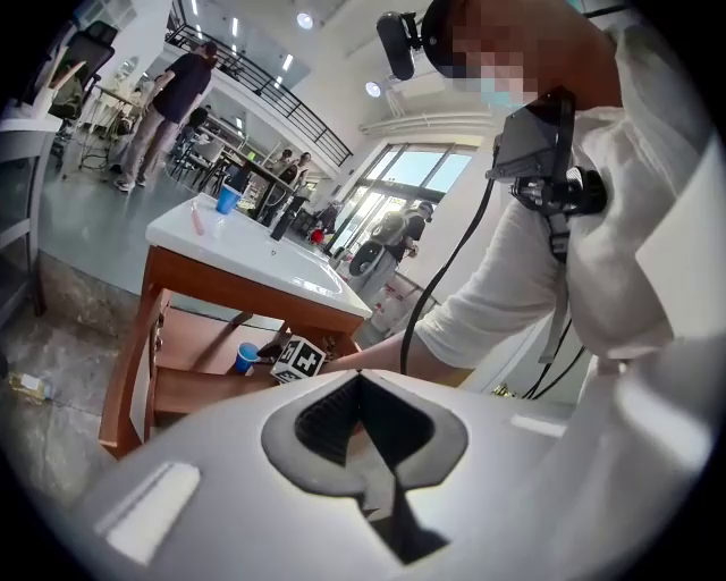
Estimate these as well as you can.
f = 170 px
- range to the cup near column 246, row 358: 16.8 in
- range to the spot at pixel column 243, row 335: 21.9 in
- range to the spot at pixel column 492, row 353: 68.5 in
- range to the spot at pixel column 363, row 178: 195.6 in
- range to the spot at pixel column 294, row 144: 164.8 in
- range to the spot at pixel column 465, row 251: 91.2 in
